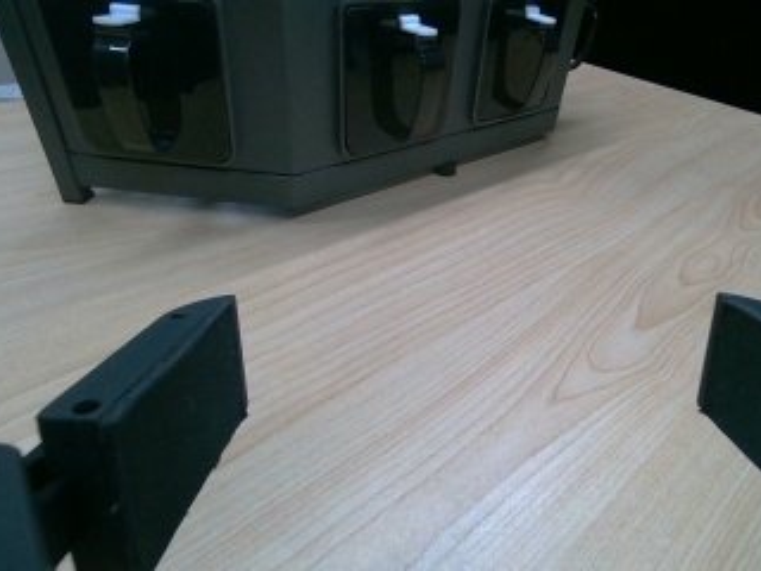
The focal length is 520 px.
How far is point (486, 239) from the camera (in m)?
0.32
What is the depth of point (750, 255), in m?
0.33
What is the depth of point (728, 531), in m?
0.17
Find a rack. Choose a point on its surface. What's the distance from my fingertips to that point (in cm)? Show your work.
Where the fingertips would meet: at (460, 320), depth ≈ 11.4 cm
Rack: at (279, 72), depth ≈ 25.8 cm
Ahead = object depth - fingertip depth = 25.8 - 11.4 = 14.4 cm
Right of the fingertips ≈ -7.8 cm
Down from the fingertips ≈ -11.5 cm
Total distance = √(ahead² + right² + down²) = √(14.4² + (-7.8)² + (-11.5)²) = 20.0 cm
